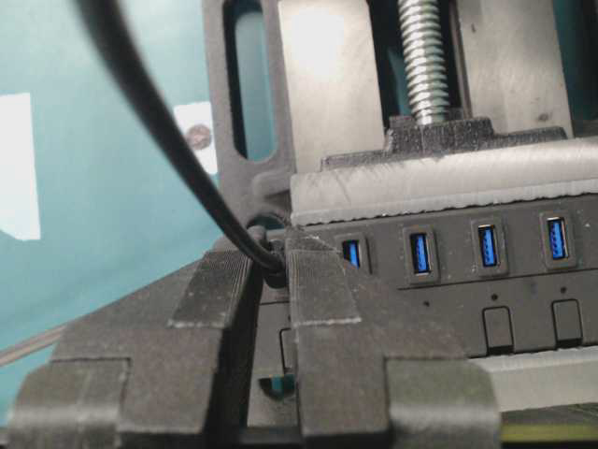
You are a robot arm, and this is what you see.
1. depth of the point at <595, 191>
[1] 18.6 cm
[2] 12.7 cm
1
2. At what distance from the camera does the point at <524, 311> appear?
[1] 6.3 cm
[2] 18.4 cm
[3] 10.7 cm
2
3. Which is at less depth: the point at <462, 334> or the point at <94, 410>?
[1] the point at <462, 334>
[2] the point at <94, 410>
2
